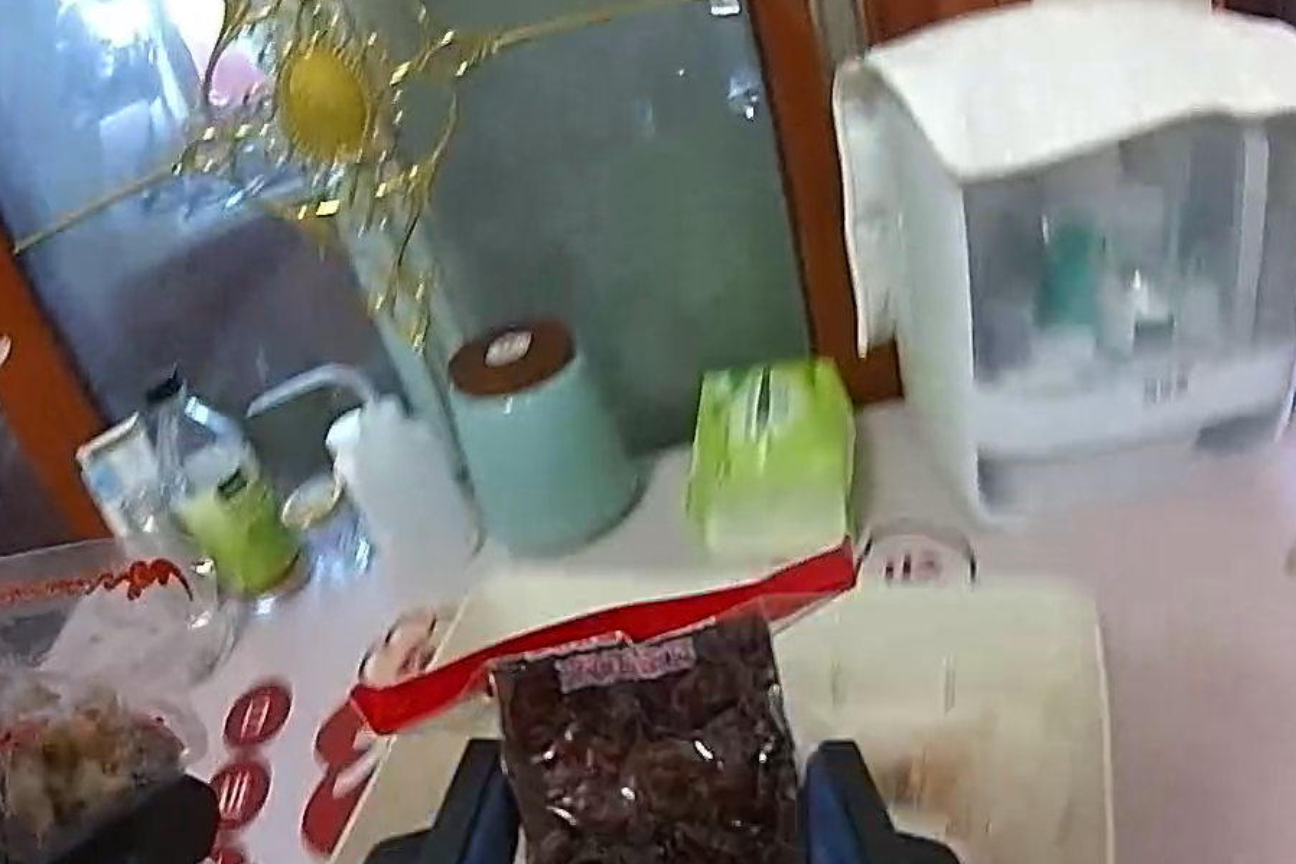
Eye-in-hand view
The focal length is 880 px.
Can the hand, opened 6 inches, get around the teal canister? yep
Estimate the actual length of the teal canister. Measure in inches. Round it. approximately 6 inches
